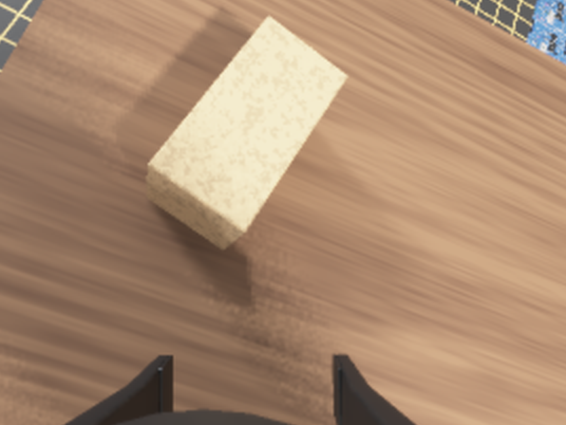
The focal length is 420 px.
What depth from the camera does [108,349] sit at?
0.184 metres

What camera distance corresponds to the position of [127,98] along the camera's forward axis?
21.5 centimetres

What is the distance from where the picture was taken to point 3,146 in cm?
19.0

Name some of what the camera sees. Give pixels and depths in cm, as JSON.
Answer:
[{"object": "box", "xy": [243, 134], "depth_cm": 17.7}]

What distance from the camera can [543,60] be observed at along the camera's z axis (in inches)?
12.63

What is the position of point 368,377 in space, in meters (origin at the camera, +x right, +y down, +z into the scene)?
(0.043, 0.086, 0.220)

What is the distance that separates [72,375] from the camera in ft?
0.582

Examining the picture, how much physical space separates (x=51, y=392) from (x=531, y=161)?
1.012 feet

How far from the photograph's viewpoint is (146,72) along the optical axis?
0.725 feet

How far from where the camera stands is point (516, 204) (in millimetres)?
280

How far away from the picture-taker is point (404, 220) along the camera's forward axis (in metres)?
0.250

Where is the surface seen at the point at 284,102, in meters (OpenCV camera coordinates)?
(-0.001, -0.047, 0.187)
